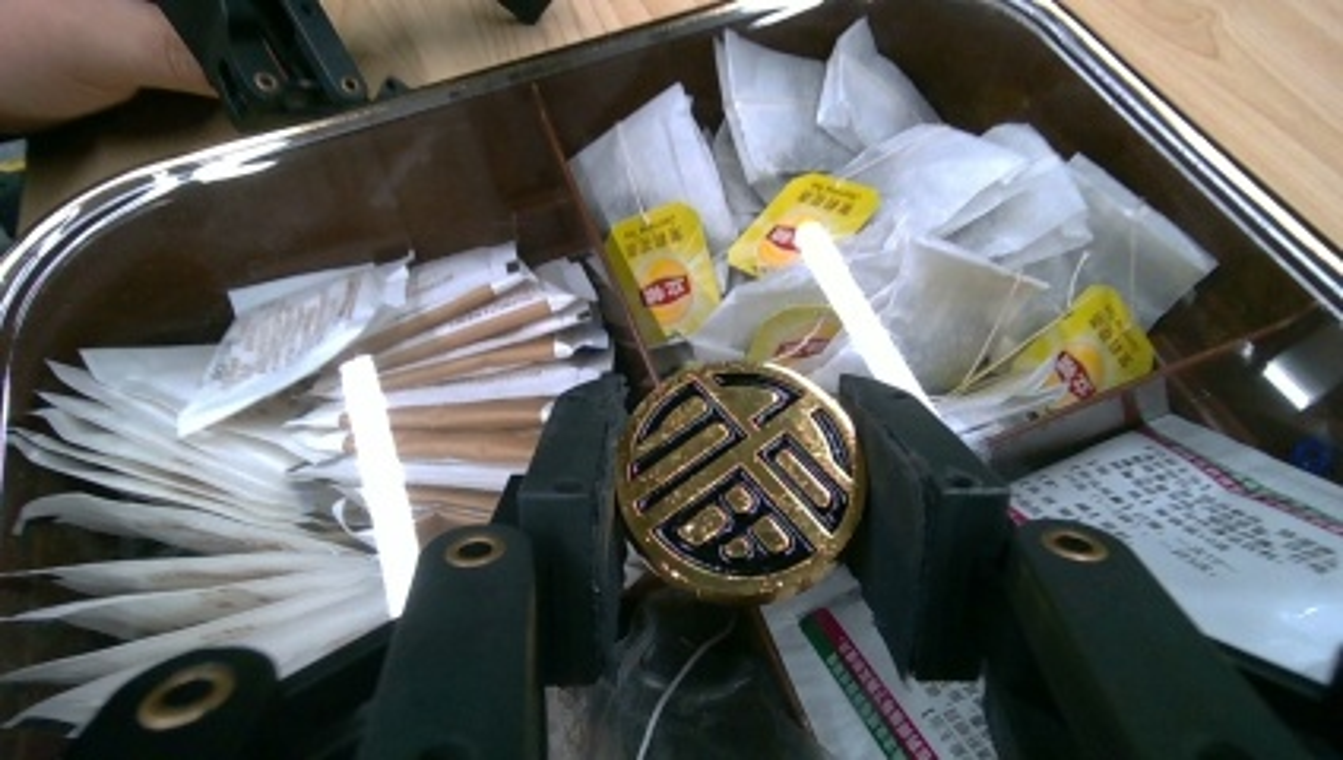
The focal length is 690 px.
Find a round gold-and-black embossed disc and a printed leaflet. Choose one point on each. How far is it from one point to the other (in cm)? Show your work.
Round gold-and-black embossed disc: pixel (739, 479), depth ≈ 8.5 cm
Printed leaflet: pixel (1205, 524), depth ≈ 12.9 cm
Gap in the image plane ≈ 9.3 cm
Depth gap = 12.9 - 8.5 = 4.4 cm
Straight-line distance = sqrt(gap in the image plane^2 + depth gap^2) = sqrt(9.3^2 + 4.4^2) = 10.3 cm
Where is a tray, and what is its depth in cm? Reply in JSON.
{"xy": [109, 223], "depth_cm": 15.6}
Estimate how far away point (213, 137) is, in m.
0.25
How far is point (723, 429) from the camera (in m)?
0.09
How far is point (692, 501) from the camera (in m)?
0.08
